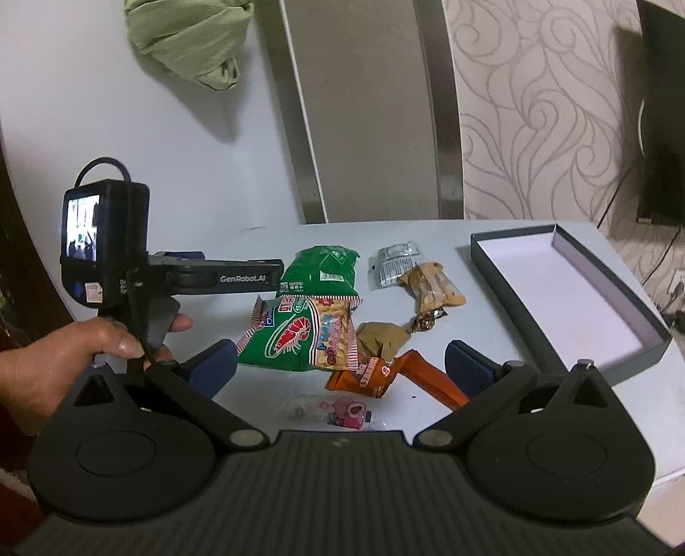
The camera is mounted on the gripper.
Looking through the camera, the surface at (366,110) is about 604 mm away.
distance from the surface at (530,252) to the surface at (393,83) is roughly 410 mm
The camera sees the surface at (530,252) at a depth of 467 mm.
